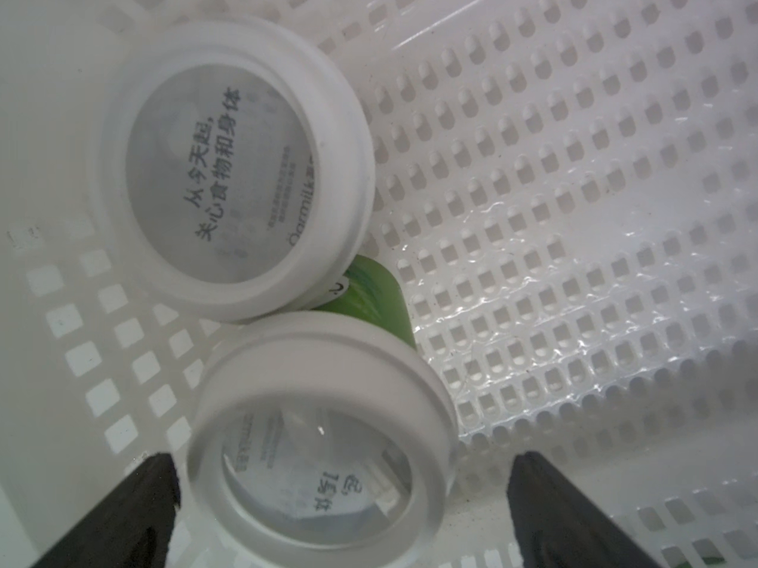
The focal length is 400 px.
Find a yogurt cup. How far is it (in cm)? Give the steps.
Pixel: (235, 171)
Edge pixels: (188, 312), (281, 28)
Apparent span = √((281 - 188)² + (312 - 28)²) = 299 px
Physical span ≈ 6.5 cm
Distance from the camera = focal length × physical span / apparent span = 400 × 6.5 / 299 = 8.7 cm
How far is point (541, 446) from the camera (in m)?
0.173
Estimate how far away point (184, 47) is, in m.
0.087
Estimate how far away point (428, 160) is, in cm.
16.1
